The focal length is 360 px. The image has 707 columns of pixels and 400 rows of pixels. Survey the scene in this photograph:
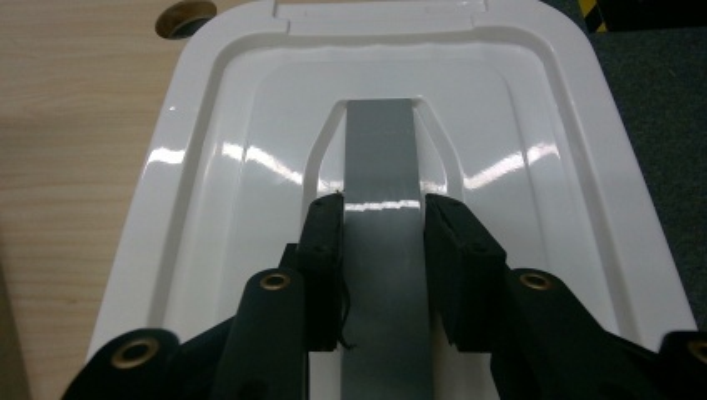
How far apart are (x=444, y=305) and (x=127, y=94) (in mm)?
256

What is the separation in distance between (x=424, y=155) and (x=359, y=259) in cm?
6.7

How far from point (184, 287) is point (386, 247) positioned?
0.257 feet

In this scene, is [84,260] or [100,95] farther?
[100,95]

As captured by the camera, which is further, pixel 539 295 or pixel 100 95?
pixel 100 95

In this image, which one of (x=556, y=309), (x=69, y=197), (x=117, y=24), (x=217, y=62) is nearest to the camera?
(x=556, y=309)

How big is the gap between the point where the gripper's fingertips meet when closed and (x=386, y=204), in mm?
15

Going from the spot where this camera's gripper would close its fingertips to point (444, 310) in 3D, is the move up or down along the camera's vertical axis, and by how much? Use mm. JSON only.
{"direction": "down", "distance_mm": 18}

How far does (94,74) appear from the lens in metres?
0.260

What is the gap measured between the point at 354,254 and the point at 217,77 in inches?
5.10

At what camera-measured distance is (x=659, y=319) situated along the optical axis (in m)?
0.094

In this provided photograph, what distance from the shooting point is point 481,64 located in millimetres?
179

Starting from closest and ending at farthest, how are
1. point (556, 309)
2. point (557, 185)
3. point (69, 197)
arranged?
point (556, 309) < point (557, 185) < point (69, 197)

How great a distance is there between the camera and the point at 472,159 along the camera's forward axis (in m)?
0.155

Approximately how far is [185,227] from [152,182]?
2.5cm

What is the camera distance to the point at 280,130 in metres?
0.172

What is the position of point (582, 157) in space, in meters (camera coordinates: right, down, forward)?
(0.090, -0.017, 0.141)

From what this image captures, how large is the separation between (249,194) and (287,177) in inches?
0.72

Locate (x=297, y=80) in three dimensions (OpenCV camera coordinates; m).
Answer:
(-0.028, -0.061, 0.184)

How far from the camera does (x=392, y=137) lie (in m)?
0.150

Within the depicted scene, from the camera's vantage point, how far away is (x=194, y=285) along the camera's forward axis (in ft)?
0.443

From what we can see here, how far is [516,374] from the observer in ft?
0.217

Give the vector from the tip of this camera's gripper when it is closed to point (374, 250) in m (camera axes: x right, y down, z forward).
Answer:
(-0.002, 0.007, 0.000)

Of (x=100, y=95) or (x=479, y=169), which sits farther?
(x=100, y=95)

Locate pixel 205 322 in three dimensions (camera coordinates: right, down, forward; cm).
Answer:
(-5.0, 4.1, 12.3)

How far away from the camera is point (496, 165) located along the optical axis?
0.153m

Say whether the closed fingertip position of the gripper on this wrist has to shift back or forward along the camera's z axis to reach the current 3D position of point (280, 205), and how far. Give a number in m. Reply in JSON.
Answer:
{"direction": "forward", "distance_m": 0.039}
